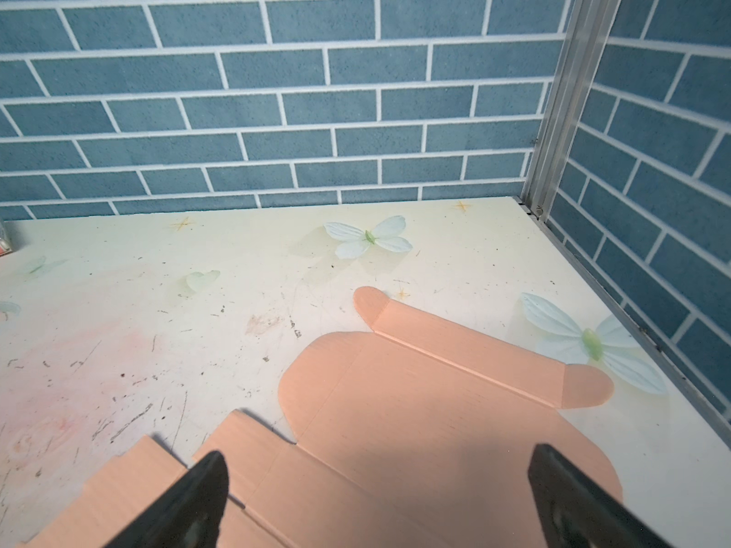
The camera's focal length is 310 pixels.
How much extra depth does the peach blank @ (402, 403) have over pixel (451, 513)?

2.0 inches

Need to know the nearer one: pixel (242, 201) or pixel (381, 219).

pixel (381, 219)

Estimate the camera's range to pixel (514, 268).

12.7 inches

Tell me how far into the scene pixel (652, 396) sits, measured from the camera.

8.1 inches

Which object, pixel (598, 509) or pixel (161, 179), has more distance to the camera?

pixel (161, 179)

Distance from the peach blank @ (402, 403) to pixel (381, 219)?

10.0 inches

